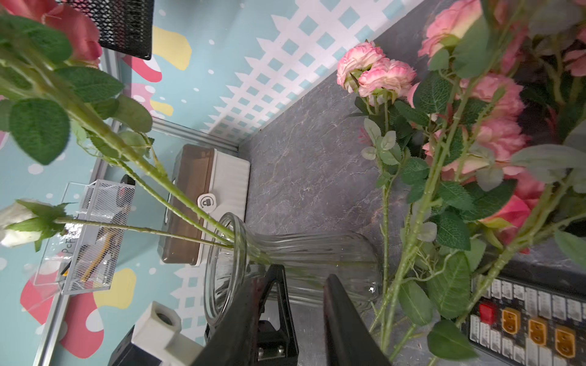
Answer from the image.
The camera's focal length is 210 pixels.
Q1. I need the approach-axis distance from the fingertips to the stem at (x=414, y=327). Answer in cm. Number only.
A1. 7.1

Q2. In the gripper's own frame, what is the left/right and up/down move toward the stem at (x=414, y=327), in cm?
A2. 13.7 to the right / 15.0 down

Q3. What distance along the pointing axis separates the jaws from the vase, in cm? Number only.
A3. 12.1

